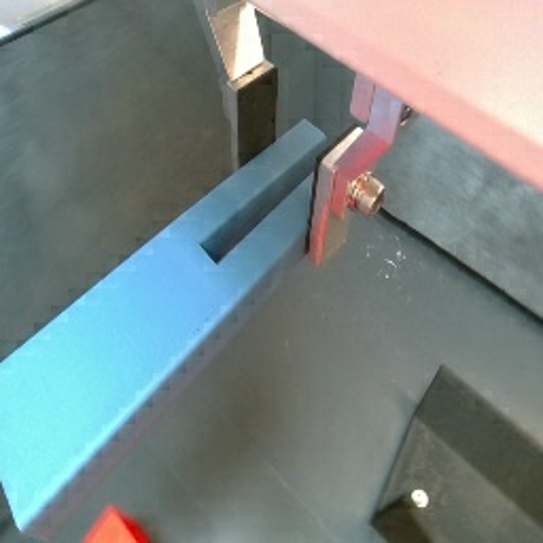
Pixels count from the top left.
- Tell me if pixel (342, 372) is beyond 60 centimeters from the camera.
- no
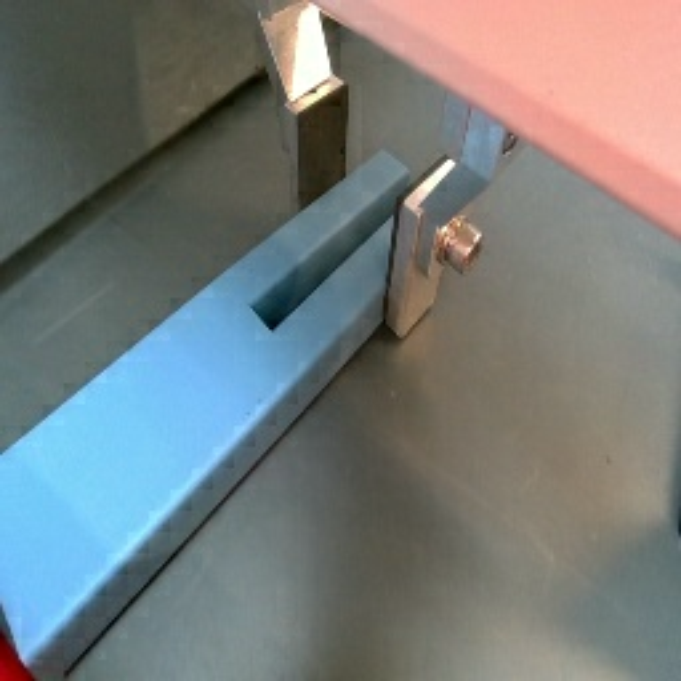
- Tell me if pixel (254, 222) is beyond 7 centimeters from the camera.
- yes
